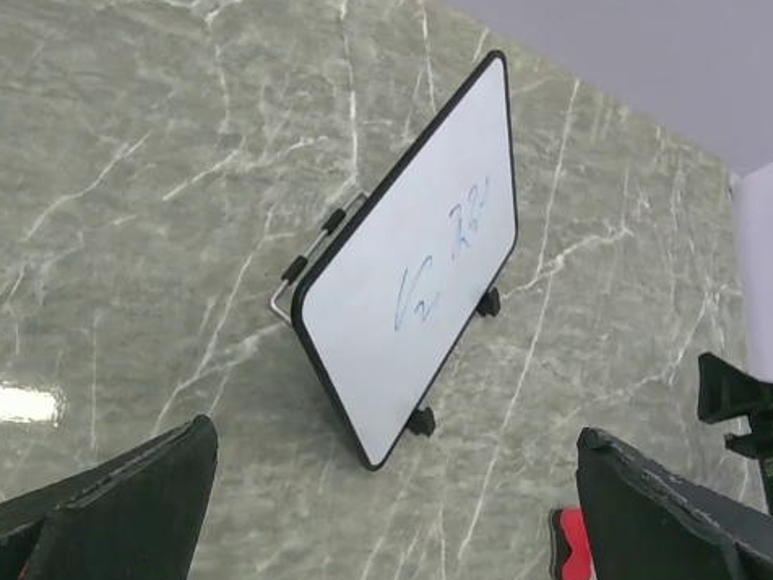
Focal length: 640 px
> Is the whiteboard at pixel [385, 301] at a distance of less than 22 cm from the tips of the gripper fingers? Reply YES or NO.
NO
